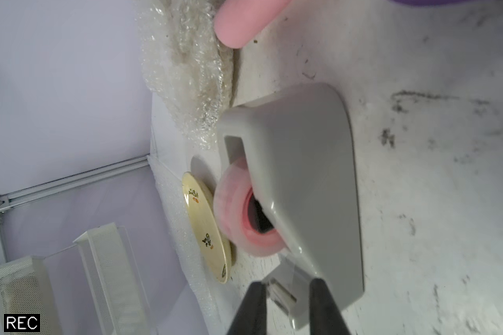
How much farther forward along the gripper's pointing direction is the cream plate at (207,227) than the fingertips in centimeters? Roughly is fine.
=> 27
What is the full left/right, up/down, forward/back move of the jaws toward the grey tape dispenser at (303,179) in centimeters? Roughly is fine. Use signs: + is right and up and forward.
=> (1, 2, 4)
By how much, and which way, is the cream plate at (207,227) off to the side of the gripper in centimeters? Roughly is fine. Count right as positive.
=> -13
